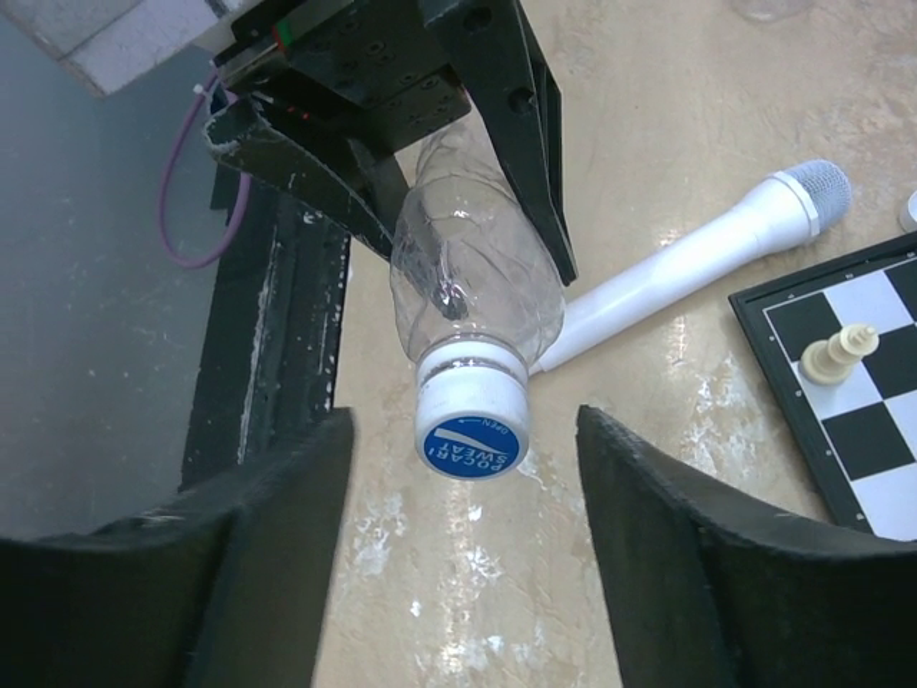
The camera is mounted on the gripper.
the cap seen at column 473, row 397 grasp width	3 centimeters
the bottle seen at column 476, row 280 grasp width	6 centimeters
sensor-to-white microphone distance	32 centimeters
